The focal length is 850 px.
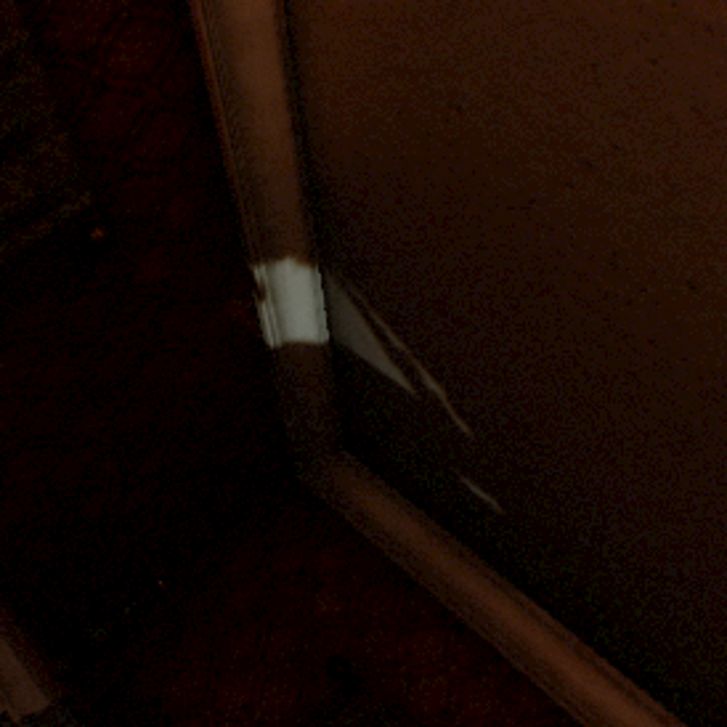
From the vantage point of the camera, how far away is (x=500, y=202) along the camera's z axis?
2173 mm

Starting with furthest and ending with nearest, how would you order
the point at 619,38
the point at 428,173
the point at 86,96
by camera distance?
the point at 428,173 → the point at 86,96 → the point at 619,38

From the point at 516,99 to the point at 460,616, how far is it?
221 cm

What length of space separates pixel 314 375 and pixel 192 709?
1423mm

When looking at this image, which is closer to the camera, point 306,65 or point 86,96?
point 86,96

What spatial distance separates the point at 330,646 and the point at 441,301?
161 cm

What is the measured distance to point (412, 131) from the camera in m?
2.24

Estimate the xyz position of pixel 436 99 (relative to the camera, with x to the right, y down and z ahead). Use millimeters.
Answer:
(158, -634, 2107)

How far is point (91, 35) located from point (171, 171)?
0.49 metres

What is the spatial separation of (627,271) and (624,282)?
3 centimetres

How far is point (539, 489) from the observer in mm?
2887

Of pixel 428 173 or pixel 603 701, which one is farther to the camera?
pixel 603 701

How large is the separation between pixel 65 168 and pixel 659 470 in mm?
1725

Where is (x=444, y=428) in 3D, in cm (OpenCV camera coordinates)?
(27, 24, 311)

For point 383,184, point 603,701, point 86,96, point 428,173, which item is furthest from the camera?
point 603,701

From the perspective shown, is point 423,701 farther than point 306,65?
Yes

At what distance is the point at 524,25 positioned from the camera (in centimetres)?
180

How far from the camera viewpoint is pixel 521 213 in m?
2.14

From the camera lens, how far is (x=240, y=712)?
3.28 metres

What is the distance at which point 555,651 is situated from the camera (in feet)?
10.9

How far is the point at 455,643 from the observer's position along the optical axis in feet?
11.3

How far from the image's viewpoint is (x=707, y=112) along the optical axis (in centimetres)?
164

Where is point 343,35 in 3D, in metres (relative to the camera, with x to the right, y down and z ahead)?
(-0.07, -0.84, 2.20)
